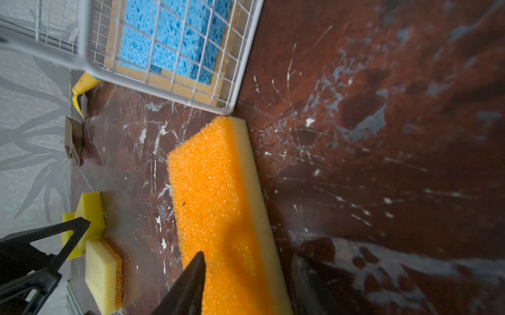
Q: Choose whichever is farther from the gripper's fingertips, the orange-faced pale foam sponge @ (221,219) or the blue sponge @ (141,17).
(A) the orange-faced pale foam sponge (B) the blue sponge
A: B
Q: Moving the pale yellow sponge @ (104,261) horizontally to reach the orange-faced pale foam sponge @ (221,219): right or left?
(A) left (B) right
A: B
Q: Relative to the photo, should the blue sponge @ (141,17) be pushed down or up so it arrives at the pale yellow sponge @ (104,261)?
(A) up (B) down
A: B
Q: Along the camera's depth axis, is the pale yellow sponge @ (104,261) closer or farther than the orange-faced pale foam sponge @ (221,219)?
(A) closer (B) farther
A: B
